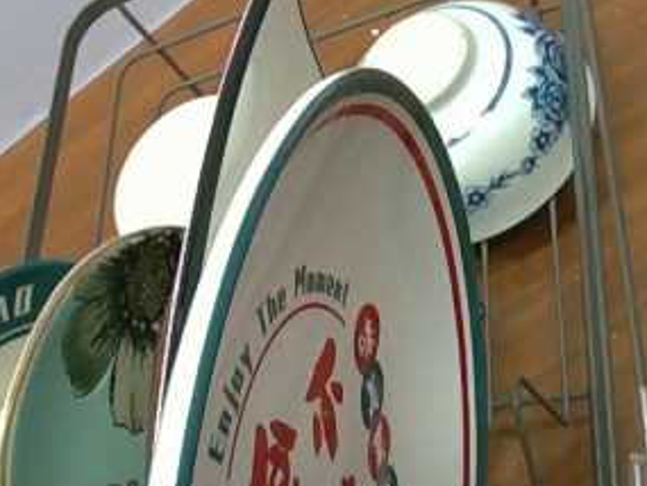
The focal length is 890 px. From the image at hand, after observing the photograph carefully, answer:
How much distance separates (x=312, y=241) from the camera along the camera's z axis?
0.190 m

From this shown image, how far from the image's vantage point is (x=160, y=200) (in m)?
0.381

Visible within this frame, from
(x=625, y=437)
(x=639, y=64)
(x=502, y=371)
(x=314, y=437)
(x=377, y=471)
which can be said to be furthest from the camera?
(x=639, y=64)

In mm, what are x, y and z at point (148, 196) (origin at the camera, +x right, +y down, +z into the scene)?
(-77, -20, 386)

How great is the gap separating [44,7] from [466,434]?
1.453ft

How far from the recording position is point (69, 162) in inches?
23.85

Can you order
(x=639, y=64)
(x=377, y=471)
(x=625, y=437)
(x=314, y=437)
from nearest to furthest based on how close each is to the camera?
(x=314, y=437), (x=377, y=471), (x=625, y=437), (x=639, y=64)

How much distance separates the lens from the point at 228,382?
0.492ft

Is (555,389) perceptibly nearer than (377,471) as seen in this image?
No

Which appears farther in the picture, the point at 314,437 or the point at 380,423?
the point at 380,423

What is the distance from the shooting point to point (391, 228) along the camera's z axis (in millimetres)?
226

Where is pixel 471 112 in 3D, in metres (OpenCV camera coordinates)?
(0.058, -0.051, 0.379)

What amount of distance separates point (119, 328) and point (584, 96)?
204mm

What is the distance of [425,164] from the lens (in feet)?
0.751

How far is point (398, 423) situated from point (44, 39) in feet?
1.486

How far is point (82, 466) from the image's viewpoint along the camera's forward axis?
0.264m

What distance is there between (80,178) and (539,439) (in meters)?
0.359

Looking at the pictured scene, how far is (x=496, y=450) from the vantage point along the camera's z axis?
0.375 m

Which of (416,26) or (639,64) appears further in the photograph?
(639,64)

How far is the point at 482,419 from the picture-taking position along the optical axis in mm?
275

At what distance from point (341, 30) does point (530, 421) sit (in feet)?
0.803

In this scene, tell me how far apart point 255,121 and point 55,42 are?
48.4cm

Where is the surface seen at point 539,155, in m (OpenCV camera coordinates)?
(0.087, -0.034, 0.385)
